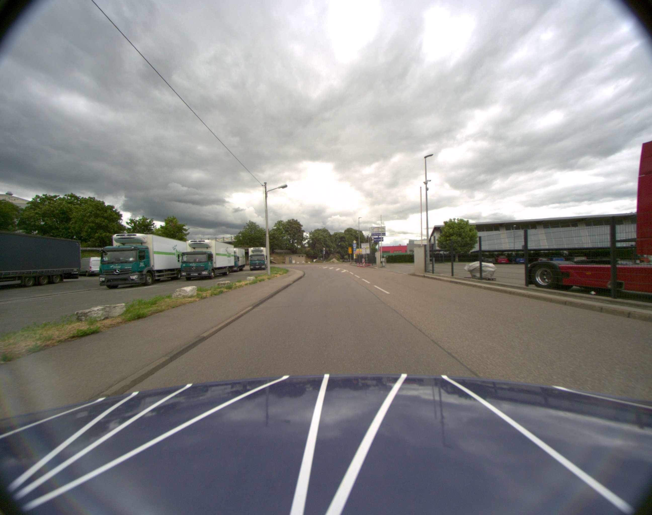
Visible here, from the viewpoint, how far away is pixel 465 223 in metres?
44.0

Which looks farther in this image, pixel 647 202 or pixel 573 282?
pixel 573 282

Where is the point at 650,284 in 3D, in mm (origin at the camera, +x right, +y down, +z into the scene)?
(7554, 561, 5345)

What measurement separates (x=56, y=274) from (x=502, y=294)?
31504 millimetres

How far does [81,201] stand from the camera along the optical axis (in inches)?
1876

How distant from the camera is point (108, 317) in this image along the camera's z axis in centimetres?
574

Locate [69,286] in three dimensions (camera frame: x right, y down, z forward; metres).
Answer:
(-20.94, 2.12, 18.60)

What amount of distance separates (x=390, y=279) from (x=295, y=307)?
32.8 feet

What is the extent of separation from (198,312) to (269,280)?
10907 mm

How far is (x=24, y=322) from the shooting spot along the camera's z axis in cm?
696

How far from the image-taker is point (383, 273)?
22.0 metres

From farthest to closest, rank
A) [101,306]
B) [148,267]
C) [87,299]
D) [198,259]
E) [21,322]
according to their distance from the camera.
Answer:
[198,259] → [148,267] → [87,299] → [101,306] → [21,322]

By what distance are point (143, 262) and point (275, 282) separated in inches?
385

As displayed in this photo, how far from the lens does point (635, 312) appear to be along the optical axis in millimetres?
5248

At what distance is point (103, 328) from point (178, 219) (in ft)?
184

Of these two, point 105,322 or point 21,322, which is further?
point 21,322

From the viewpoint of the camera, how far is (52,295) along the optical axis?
14362mm

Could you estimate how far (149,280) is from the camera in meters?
17.3

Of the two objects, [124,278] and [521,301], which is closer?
[521,301]

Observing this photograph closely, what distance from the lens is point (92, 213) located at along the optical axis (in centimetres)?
3957

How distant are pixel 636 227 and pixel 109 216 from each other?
58827mm

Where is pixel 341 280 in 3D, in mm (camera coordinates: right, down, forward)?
(1047, 1539, 17336)

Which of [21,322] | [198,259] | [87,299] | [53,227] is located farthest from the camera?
[53,227]
